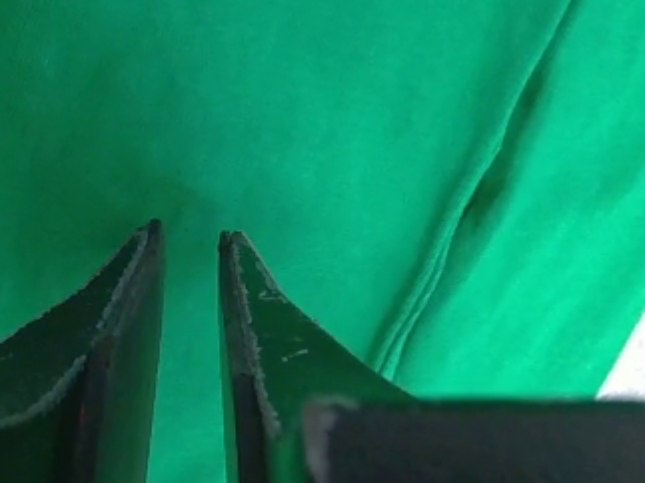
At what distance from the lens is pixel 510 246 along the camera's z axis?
0.745ft

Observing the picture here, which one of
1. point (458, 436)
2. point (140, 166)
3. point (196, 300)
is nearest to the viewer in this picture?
point (458, 436)

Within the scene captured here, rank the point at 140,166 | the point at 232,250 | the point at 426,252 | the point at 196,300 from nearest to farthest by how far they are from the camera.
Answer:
the point at 232,250 → the point at 140,166 → the point at 196,300 → the point at 426,252

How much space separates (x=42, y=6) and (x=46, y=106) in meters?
0.019

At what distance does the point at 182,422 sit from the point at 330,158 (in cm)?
7.7

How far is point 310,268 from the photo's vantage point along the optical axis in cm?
19.3

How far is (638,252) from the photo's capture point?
0.865ft

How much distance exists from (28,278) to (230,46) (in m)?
0.061

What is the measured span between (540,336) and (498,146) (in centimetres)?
8.5

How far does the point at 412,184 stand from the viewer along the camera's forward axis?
194 millimetres

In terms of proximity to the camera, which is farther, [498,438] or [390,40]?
[390,40]

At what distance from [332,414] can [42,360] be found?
0.189 ft

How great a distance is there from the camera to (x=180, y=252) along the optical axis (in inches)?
6.68

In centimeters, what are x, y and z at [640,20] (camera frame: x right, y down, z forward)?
(8.1, -5.7, 20.5)

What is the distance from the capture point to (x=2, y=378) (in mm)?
76

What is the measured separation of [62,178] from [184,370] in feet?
0.212

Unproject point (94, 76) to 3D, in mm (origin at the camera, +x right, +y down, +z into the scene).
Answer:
(-41, -30, 135)

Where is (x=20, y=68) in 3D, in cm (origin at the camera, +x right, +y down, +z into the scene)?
(-5.1, -2.9, 12.6)

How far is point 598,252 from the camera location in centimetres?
25.2

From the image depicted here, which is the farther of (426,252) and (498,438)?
(426,252)

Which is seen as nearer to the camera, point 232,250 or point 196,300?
point 232,250

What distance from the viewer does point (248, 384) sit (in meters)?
0.081

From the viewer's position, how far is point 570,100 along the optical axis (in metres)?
0.207
